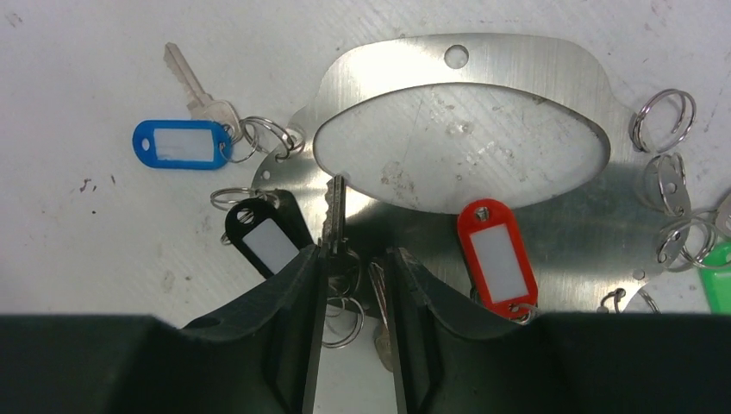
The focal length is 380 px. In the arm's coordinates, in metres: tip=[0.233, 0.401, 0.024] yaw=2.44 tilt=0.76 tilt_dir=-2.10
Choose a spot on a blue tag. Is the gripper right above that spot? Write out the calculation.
Blue tag: at (173, 144)
Spot straight below the gripper: (361, 243)
Error right in the picture ≈ -0.087 m
Error up in the picture ≈ 0.043 m
Picture right, in the arm's axes = (cos(yaw), sin(yaw)) = (cos(2.44), sin(2.44)) = (-0.764, 0.645)
Picture up, in the arm's axes = (-sin(yaw), cos(yaw)) = (-0.645, -0.764)
Move = error right × picture right + error up × picture up = -0.087 × (-0.764, 0.645) + 0.043 × (-0.645, -0.764) = (0.039, -0.089) m
Target = tip + move = (0.233, 0.401) + (0.039, -0.089) = (0.272, 0.312) m
Length of the move = √(0.039² + (-0.089)²) = 0.097 m
Lined up (within 0.02 m)? 0.097 ≥ 0.02, so no
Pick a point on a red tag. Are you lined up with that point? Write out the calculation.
Red tag: at (498, 265)
Spot straight below the gripper: (361, 243)
Error right in the picture ≈ 0.057 m
Error up in the picture ≈ -0.005 m
Picture right, in the arm's axes = (cos(yaw), sin(yaw)) = (cos(2.44), sin(2.44)) = (-0.764, 0.645)
Picture up, in the arm's axes = (-sin(yaw), cos(yaw)) = (-0.645, -0.764)
Move = error right × picture right + error up × picture up = 0.057 × (-0.764, 0.645) + (-0.005) × (-0.645, -0.764) = (-0.040, 0.041) m
Target = tip + move = (0.233, 0.401) + (-0.040, 0.041) = (0.193, 0.442) m
Length of the move = √((-0.040)² + 0.041²) = 0.057 m
Lined up (within 0.02 m)? 0.057 ≥ 0.02, so no
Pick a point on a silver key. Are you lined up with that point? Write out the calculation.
Silver key: at (206, 108)
Spot straight below the gripper: (361, 243)
Error right in the picture ≈ -0.071 m
Error up in the picture ≈ 0.059 m
Picture right, in the arm's axes = (cos(yaw), sin(yaw)) = (cos(2.44), sin(2.44)) = (-0.764, 0.645)
Picture up, in the arm's axes = (-sin(yaw), cos(yaw)) = (-0.645, -0.764)
Move = error right × picture right + error up × picture up = -0.071 × (-0.764, 0.645) + 0.059 × (-0.645, -0.764) = (0.016, -0.091) m
Target = tip + move = (0.233, 0.401) + (0.016, -0.091) = (0.249, 0.310) m
Length of the move = √(0.016² + (-0.091)²) = 0.092 m
Lined up (within 0.02 m)? 0.092 ≥ 0.02, so no
